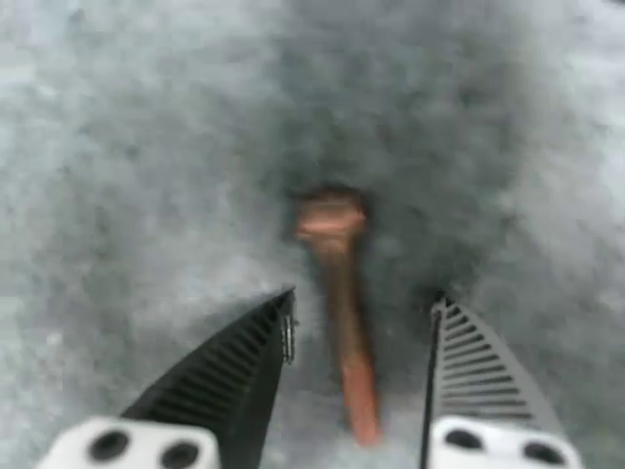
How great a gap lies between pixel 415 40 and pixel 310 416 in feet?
0.357

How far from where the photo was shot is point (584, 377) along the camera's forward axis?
119 mm

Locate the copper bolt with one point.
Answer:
(337,283)

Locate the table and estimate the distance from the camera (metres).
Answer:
(118, 147), 0.122 metres

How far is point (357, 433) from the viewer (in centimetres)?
12.6

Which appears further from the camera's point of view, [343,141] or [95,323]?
[95,323]

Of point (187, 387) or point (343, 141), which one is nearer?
point (187, 387)

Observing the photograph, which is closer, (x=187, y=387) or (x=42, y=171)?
(x=187, y=387)

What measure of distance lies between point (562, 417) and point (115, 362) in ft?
0.442

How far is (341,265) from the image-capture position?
0.117 meters

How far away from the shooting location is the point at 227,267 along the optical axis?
0.128 meters

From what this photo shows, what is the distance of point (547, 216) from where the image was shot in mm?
110

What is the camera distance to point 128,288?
13.4 cm

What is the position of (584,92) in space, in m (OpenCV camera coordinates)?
(0.063, -0.033, 0.102)

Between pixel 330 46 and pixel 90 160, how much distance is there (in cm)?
7.4

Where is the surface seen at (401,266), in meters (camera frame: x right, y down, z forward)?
(0.024, 0.008, 0.119)

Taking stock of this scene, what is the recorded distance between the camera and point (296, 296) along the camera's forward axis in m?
0.126

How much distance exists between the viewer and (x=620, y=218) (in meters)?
0.107

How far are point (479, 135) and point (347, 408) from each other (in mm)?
86
